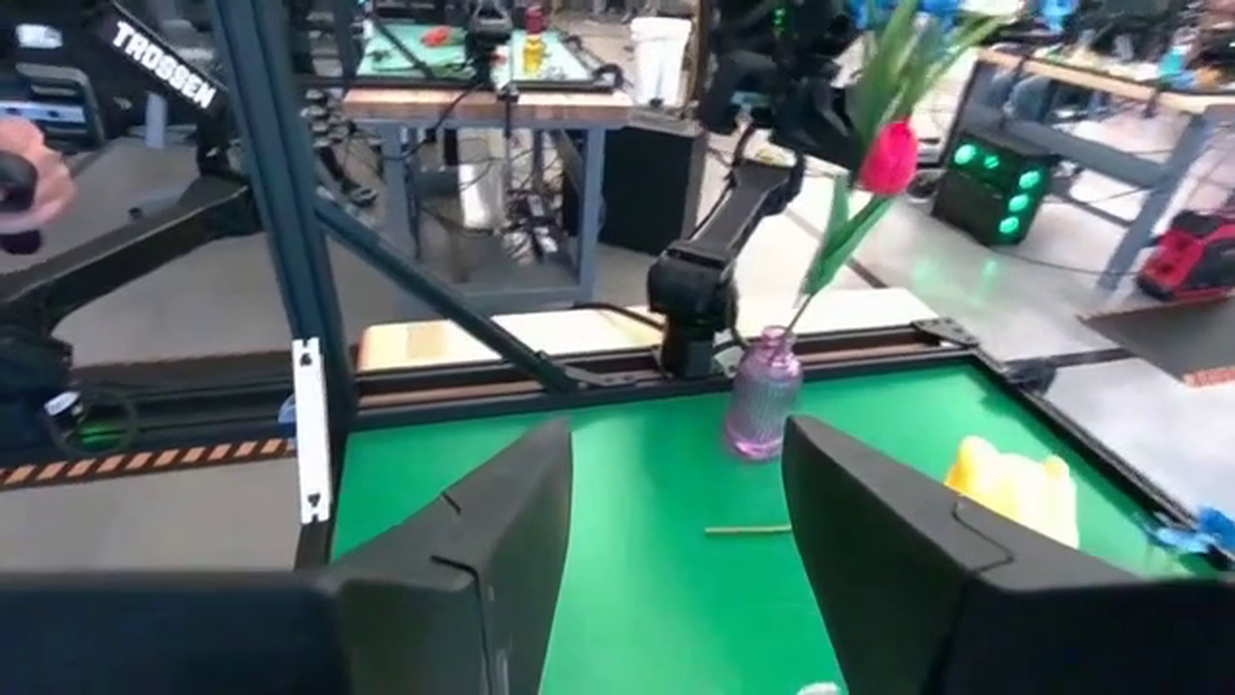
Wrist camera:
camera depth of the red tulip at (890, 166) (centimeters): 47.2
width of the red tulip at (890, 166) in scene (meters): 0.039
